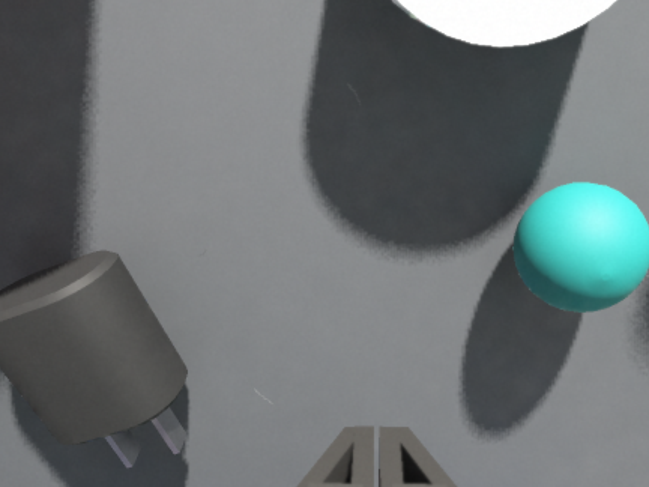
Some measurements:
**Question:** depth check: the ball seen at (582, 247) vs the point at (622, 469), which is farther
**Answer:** the point at (622, 469)

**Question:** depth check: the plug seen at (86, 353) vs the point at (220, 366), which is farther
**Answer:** the point at (220, 366)

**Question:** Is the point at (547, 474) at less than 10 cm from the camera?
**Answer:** no

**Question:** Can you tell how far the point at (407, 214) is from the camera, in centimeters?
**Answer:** about 12.2 cm

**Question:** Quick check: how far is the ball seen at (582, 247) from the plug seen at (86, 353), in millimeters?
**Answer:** about 98 mm

